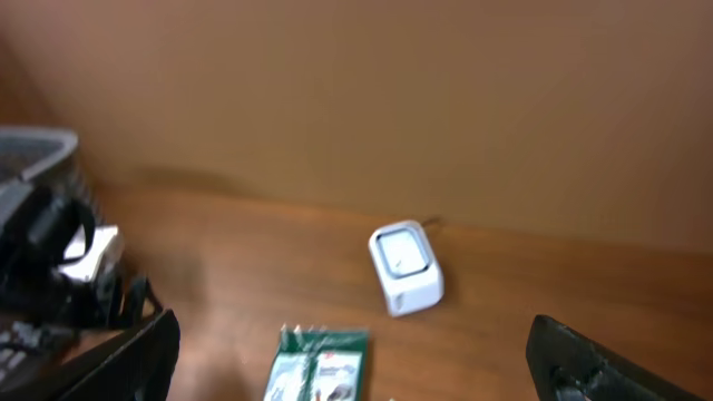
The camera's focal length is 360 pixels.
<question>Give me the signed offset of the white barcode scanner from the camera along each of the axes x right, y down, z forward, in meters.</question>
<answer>(0.087, 0.114, 0.558)</answer>
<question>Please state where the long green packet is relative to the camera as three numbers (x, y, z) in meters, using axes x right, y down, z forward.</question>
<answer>(-0.047, 0.227, 0.516)</answer>
